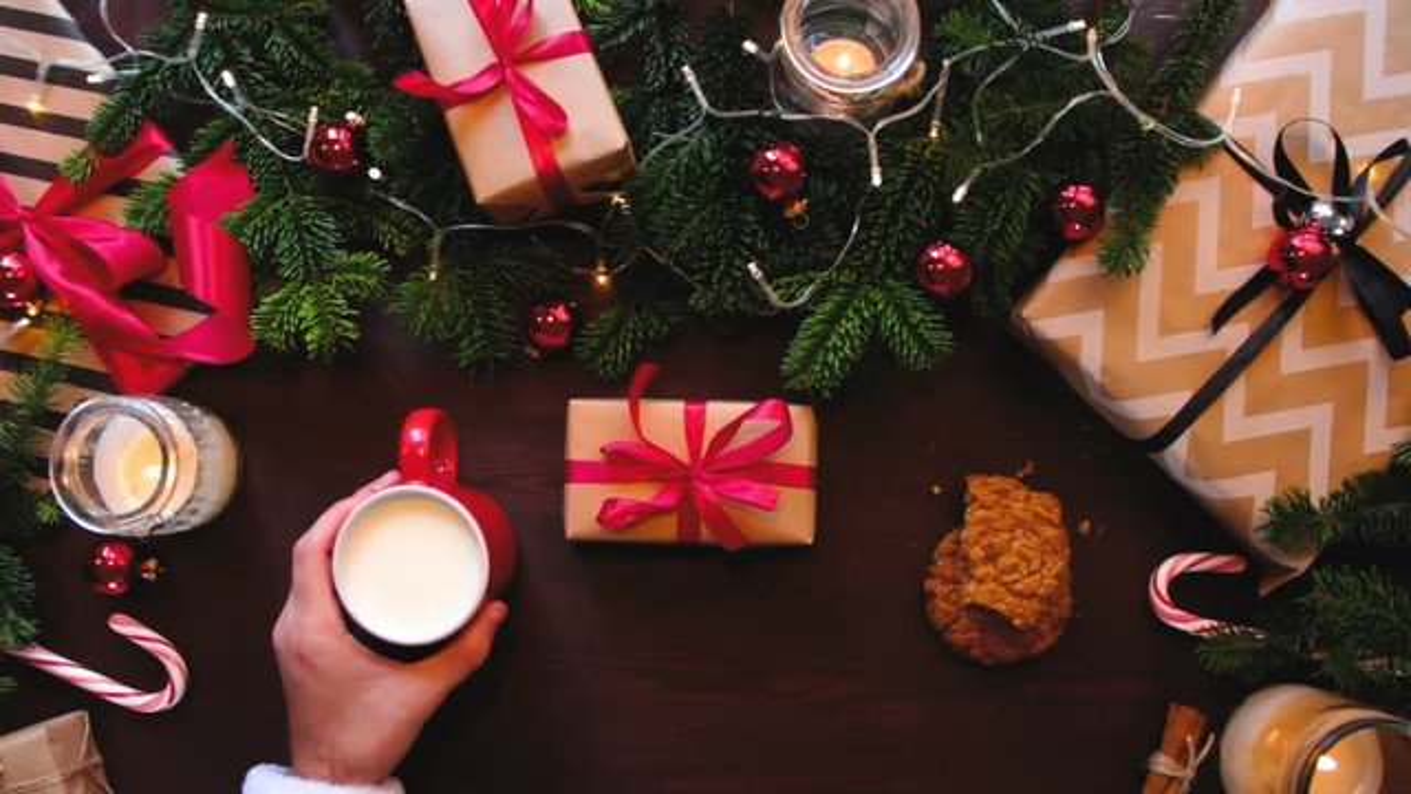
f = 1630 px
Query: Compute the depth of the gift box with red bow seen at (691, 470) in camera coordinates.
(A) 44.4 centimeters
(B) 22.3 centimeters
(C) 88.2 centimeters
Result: (C)
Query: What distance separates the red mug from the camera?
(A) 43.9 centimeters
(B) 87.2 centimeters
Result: (B)
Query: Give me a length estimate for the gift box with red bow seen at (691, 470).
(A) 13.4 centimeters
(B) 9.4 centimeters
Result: (A)
